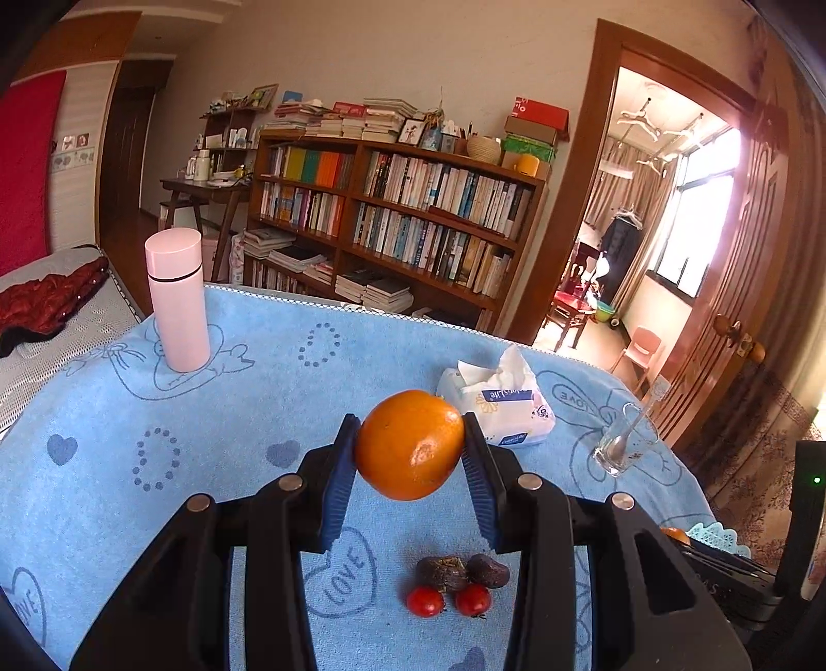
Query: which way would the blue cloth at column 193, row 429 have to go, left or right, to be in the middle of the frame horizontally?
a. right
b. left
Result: a
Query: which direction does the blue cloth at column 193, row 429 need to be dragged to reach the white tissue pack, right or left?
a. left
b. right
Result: b
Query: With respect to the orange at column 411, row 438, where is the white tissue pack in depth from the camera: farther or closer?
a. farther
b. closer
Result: a
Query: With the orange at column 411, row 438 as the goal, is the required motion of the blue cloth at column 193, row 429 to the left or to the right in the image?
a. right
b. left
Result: a
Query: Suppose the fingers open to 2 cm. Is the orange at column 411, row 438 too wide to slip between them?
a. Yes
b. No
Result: a
